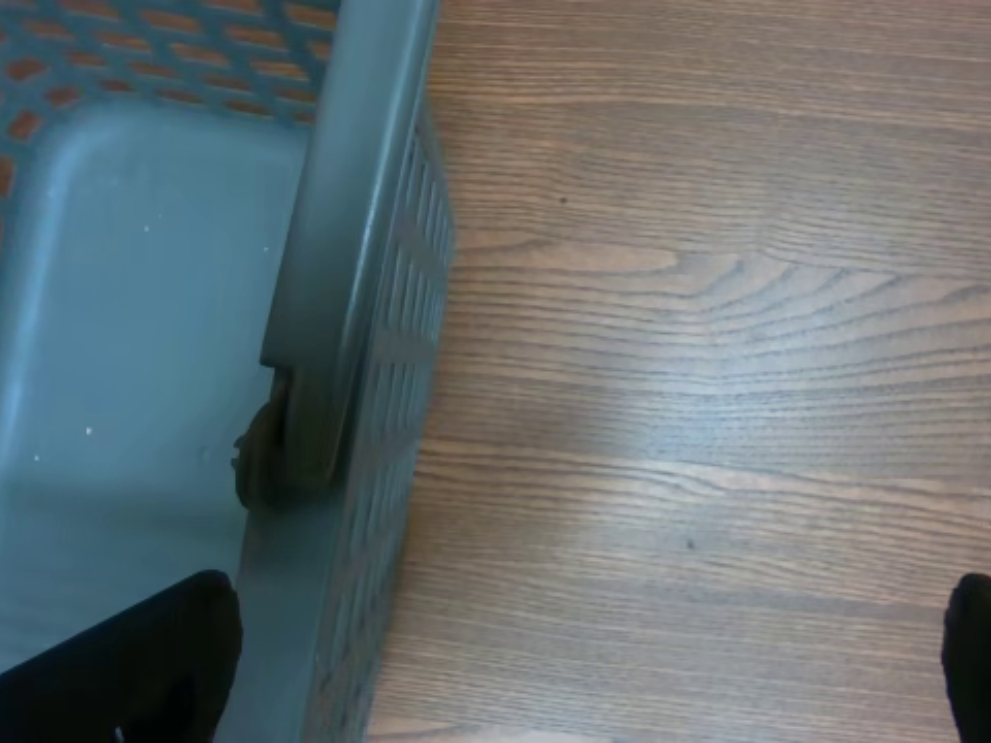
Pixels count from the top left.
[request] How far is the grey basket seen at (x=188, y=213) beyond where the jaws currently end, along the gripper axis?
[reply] About 31.7 centimeters along the axis.
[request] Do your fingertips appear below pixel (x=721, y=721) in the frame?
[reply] No.
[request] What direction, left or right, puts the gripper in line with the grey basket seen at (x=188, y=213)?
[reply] Left, I think.
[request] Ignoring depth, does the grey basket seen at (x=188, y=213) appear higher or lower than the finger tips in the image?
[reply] The grey basket seen at (x=188, y=213) is higher in the image.
